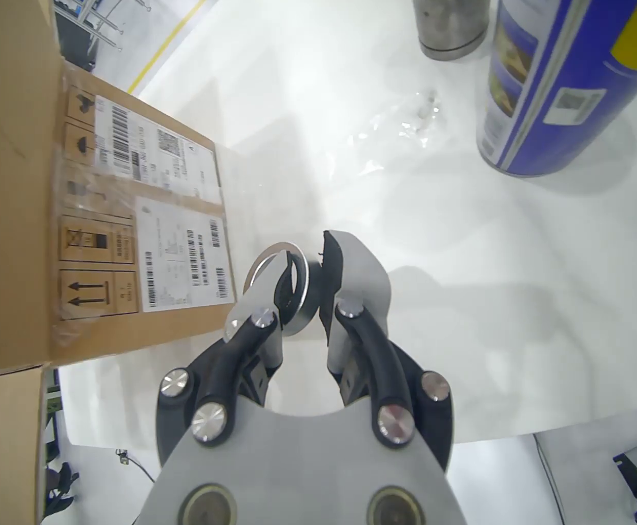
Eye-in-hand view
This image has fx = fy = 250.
From the camera's point of view, is point (245, 207) more than 40 cm away? Reply YES or NO.
Answer: NO
From the camera's point of view, is point (403, 377) more than 10 cm away? Reply YES or NO.
Answer: NO
From the camera's point of view, is point (111, 304) more than 30 cm away? Reply YES or NO.
Answer: NO
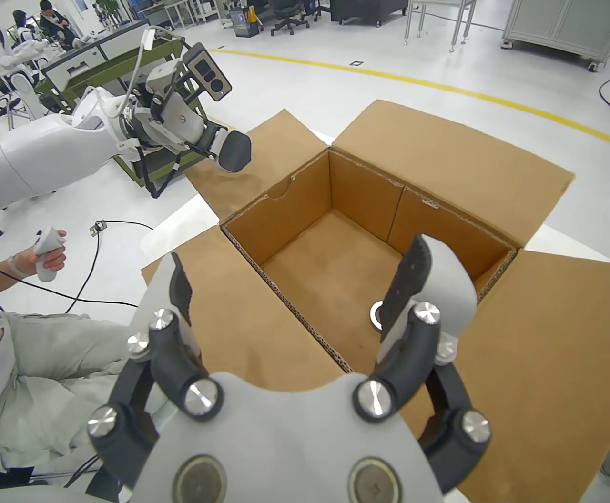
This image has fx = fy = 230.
From the camera's point of view, is point (411, 59) more than 100 cm away? Reply YES or NO.
Answer: YES
From the camera's point of view, is point (535, 304) more than 10 cm away? Reply YES or NO.
Answer: YES
From the camera's point of view, is point (415, 230) more than 80 cm away? Reply YES or NO.
Answer: NO
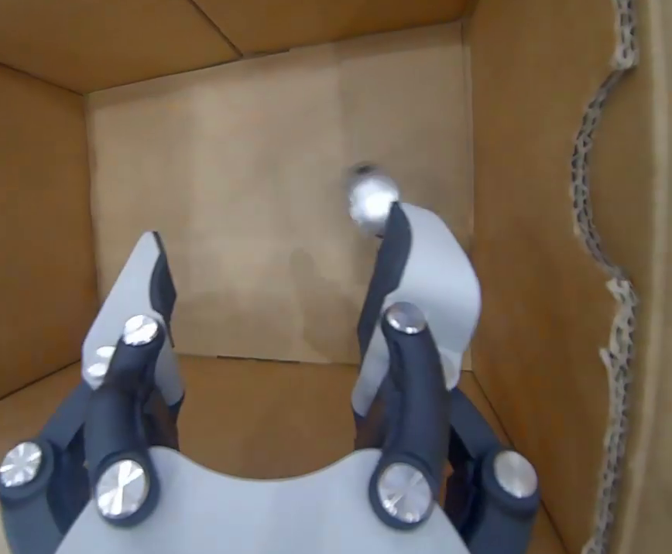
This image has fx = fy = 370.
From the camera's point of view, is point (550, 9) more than 7 cm away? Reply YES or NO.
Answer: YES
From the camera's point of view, is point (641, 341) more than 19 cm away? Reply YES or NO.
Answer: NO
From the camera's point of view, is point (417, 441) more than 4.5 cm away? Reply YES or NO.
Answer: YES
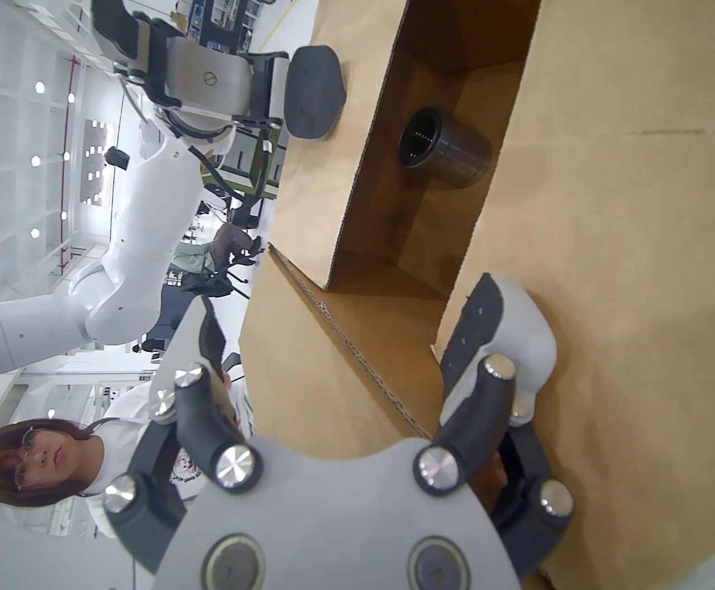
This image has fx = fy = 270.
From the camera's point of view, is point (602, 362) more than 12 cm away? Reply YES or NO.
Answer: NO
From the camera's point of view, is point (629, 323) more than 4 cm away? Reply YES or NO.
Answer: YES
From the camera's point of view, is point (155, 170) more than 54 cm away? Reply YES or NO.
Answer: NO
